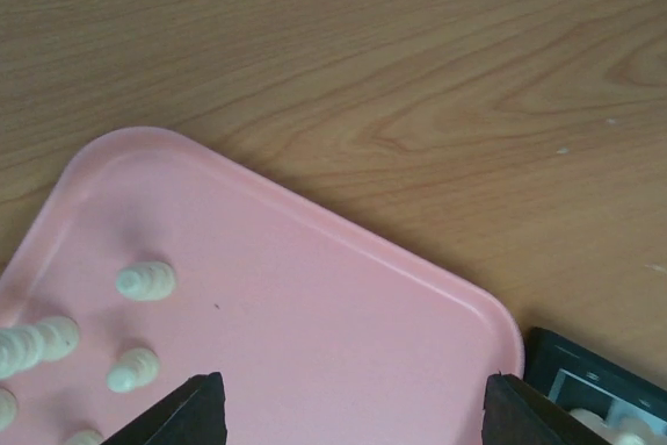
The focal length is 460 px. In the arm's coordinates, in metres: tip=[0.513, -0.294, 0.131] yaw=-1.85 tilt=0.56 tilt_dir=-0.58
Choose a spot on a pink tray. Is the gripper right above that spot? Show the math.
Pink tray: pixel (355, 353)
Where the gripper would land: (310, 338)
Error right in the picture ~ 0.021 m
Error up in the picture ~ -0.008 m
Picture right, in the arm's axes = (cos(yaw), sin(yaw)) = (cos(-1.85), sin(-1.85)) = (-0.276, -0.961)
Picture up, in the arm's axes = (-sin(yaw), cos(yaw)) = (0.961, -0.276)
Move = error right * picture right + error up * picture up = 0.021 * (-0.276, -0.961) + (-0.008) * (0.961, -0.276) = (-0.013, -0.018) m
Target = tip + move = (0.513, -0.294) + (-0.013, -0.018) = (0.500, -0.312) m
Distance to move = sqrt((-0.013)**2 + (-0.018)**2) = 0.022 m
Lined up (within 0.02 m)? 0.022 >= 0.02, so no
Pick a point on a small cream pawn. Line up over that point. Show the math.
Small cream pawn: pixel (7, 406)
Where the gripper would land: (310, 338)
Error right in the picture ~ -0.122 m
Error up in the picture ~ -0.024 m
Picture right, in the arm's axes = (cos(yaw), sin(yaw)) = (cos(-1.85), sin(-1.85)) = (-0.276, -0.961)
Picture up, in the arm's axes = (-sin(yaw), cos(yaw)) = (0.961, -0.276)
Move = error right * picture right + error up * picture up = -0.122 * (-0.276, -0.961) + (-0.024) * (0.961, -0.276) = (0.011, 0.124) m
Target = tip + move = (0.513, -0.294) + (0.011, 0.124) = (0.524, -0.170) m
Distance to move = sqrt(0.011**2 + 0.124**2) = 0.124 m
Lined up before the move (within 0.02 m)? 0.124 >= 0.02, so no
